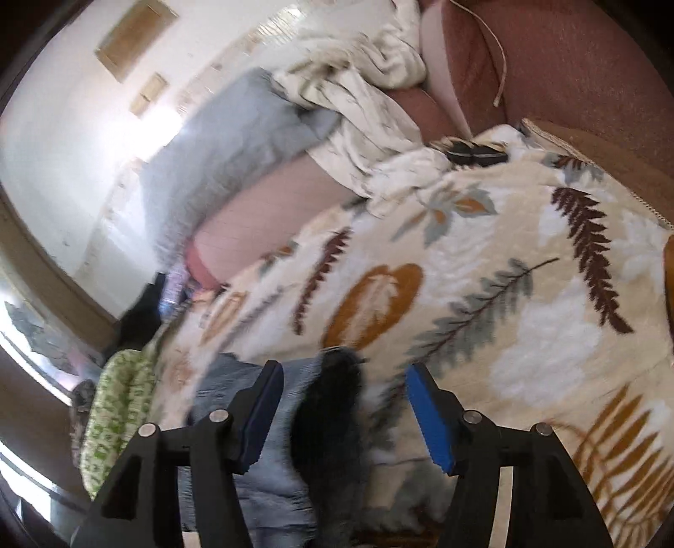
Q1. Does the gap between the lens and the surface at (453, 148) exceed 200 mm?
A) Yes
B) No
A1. A

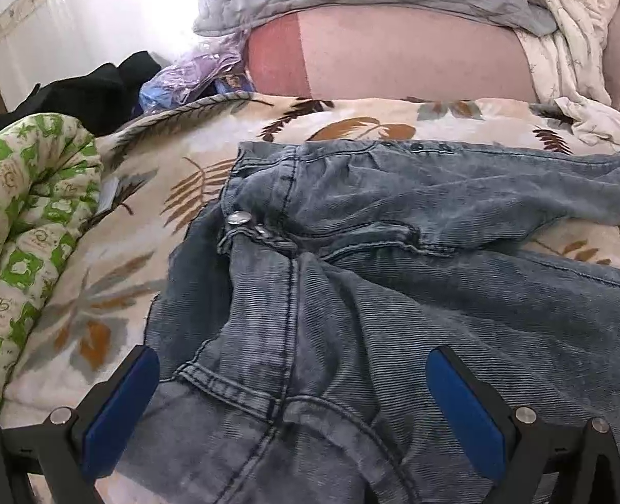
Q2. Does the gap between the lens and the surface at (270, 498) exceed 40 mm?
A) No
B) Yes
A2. B

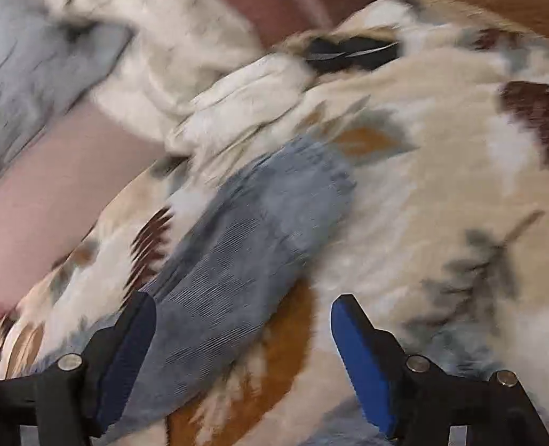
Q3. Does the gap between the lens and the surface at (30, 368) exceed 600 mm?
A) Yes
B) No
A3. B

